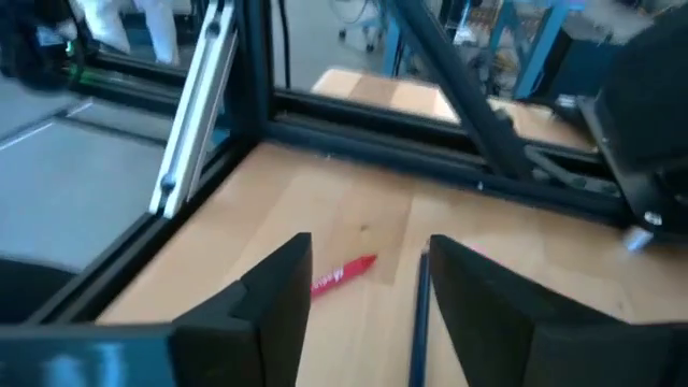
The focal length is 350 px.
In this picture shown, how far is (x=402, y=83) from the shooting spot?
41.6cm

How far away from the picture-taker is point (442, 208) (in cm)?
25.5

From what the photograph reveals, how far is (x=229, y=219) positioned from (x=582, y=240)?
0.24 metres

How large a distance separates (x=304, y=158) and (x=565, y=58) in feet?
6.51

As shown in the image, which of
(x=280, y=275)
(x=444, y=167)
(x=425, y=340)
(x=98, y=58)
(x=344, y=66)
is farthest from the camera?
(x=344, y=66)

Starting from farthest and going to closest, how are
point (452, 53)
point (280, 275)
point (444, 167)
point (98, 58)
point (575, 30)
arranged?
1. point (575, 30)
2. point (98, 58)
3. point (444, 167)
4. point (452, 53)
5. point (280, 275)

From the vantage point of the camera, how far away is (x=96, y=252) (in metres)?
0.21

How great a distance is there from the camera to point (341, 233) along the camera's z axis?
0.750 ft

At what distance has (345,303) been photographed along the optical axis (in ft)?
0.62

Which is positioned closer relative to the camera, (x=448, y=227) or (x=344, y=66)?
(x=448, y=227)

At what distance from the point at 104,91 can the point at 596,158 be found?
17.93 inches

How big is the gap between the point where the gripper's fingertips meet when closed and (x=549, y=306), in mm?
53

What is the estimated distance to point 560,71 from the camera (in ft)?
5.89

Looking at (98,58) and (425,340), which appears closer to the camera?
(425,340)

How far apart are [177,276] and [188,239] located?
1.10 inches

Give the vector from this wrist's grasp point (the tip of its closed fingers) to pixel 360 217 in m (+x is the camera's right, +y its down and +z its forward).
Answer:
(0.002, -0.002, 0.132)

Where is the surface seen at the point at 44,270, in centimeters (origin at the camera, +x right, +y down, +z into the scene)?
(-16.9, 4.4, 19.7)

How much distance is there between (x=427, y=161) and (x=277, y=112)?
0.14 meters

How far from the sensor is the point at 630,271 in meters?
0.22

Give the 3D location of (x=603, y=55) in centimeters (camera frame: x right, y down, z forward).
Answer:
(129.2, -68.1, 170.5)

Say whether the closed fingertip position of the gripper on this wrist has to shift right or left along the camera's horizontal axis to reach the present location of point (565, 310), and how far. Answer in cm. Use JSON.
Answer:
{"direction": "right", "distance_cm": 3.0}

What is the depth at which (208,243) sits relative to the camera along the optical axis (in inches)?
8.48

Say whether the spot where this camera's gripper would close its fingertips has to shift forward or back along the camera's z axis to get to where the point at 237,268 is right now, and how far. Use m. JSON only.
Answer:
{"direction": "forward", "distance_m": 0.094}

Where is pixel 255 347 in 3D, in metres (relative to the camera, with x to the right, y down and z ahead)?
(-0.014, 0.024, 0.055)

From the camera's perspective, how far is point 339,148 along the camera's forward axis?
290mm

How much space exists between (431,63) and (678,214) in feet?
0.63

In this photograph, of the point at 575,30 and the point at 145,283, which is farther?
the point at 575,30
